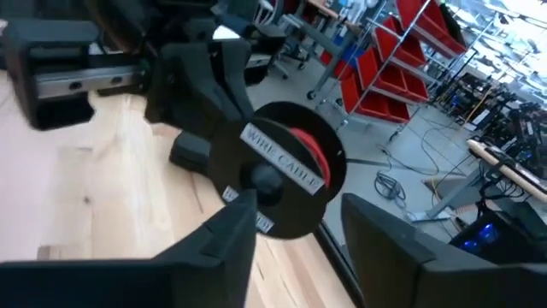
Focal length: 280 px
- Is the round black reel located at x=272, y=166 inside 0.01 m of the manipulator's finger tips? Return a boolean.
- false
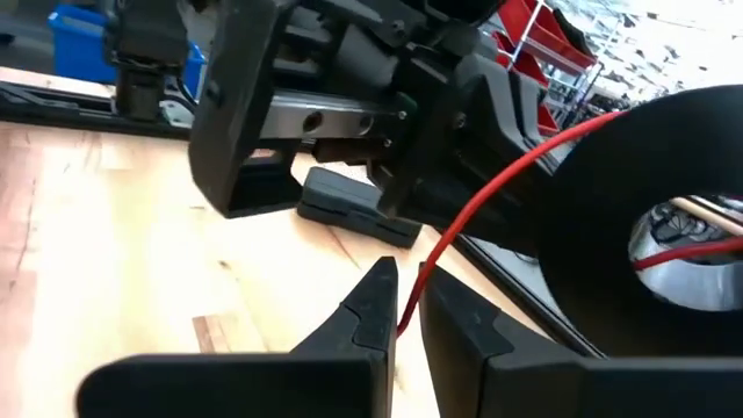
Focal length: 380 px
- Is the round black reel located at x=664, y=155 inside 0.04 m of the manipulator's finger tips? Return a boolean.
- false
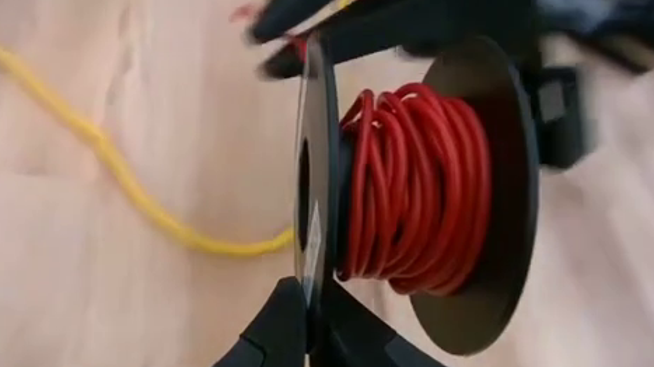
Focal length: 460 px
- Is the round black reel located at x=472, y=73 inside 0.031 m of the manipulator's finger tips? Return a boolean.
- false
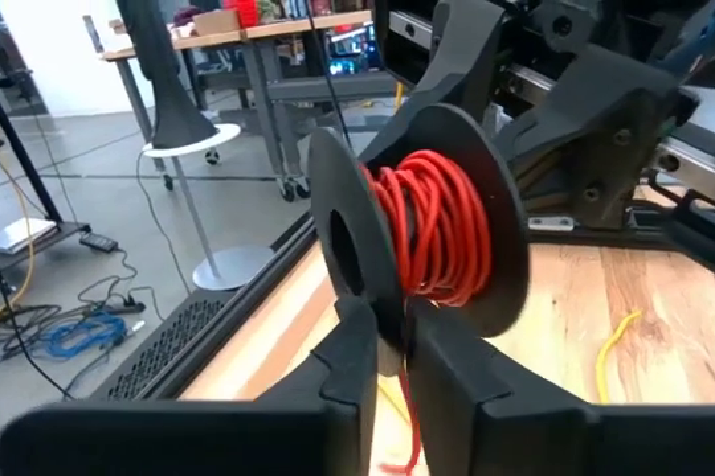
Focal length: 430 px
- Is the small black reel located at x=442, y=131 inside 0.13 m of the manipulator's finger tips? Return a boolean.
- true
